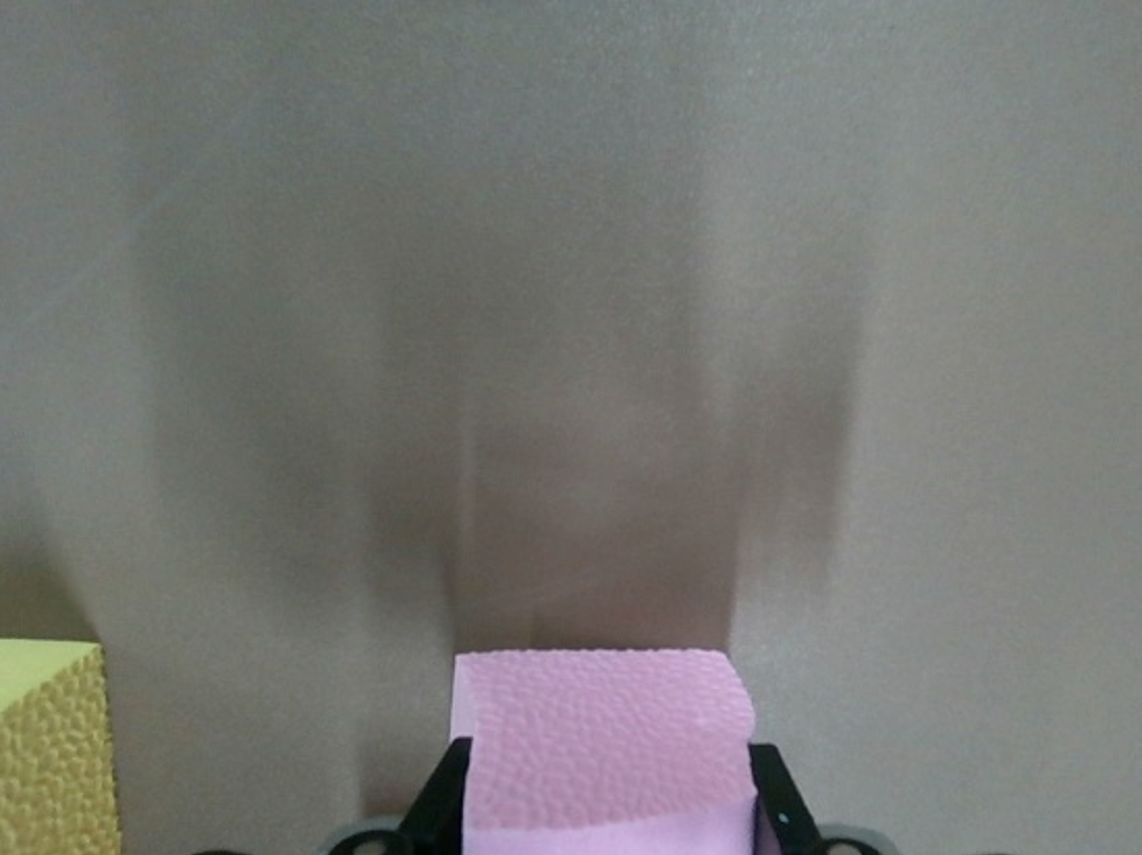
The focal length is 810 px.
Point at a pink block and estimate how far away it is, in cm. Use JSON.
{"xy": [611, 797], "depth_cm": 13.0}
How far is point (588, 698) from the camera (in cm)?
15.5
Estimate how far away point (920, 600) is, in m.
0.185
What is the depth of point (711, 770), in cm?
13.8
